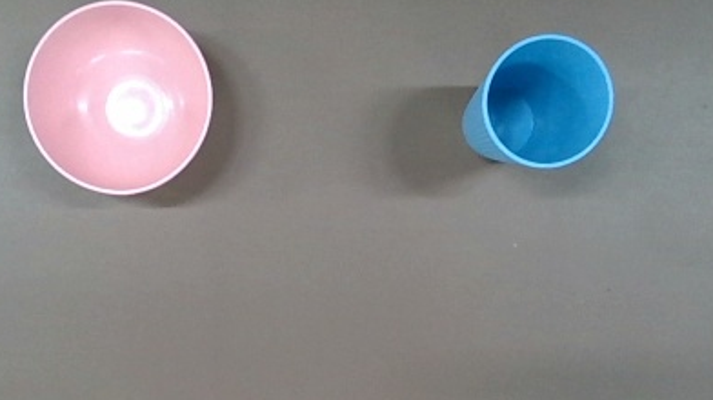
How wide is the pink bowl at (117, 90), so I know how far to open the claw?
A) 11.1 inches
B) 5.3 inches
B)
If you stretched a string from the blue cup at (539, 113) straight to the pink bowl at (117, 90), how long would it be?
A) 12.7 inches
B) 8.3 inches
A)
